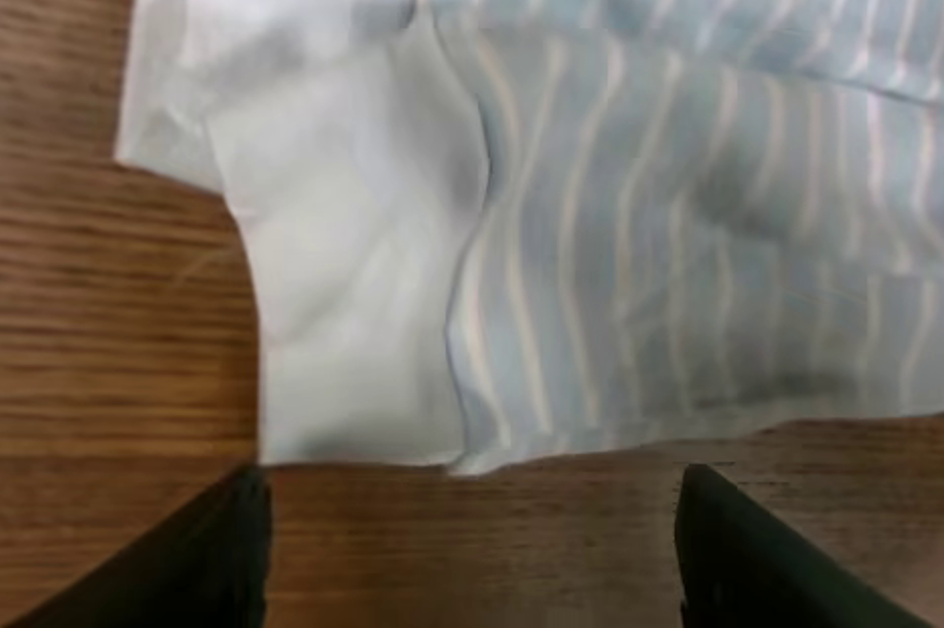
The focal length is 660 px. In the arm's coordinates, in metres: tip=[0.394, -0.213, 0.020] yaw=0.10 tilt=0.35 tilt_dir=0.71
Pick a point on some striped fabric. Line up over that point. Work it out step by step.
Striped fabric: pixel (795, 84)
Where the gripper would land: (427, 404)
Error right in the picture ≈ 0.077 m
Error up in the picture ≈ 0.060 m
Picture right, in the arm's axes = (cos(yaw), sin(yaw)) = (cos(0.10), sin(0.10)) = (0.995, 0.100)
Picture up, in the arm's axes = (-sin(yaw), cos(yaw)) = (-0.100, 0.995)
Move = error right × picture right + error up × picture up = 0.077 × (0.995, 0.100) + 0.060 × (-0.100, 0.995) = (0.071, 0.067) m
Goal = tip + move = (0.394, -0.213) + (0.071, 0.067) = (0.465, -0.146) m
Distance to move = √(0.071² + 0.067²) = 0.098 m
Lined up to begin with (within 0.02 m)? 0.098 ≥ 0.02, so no
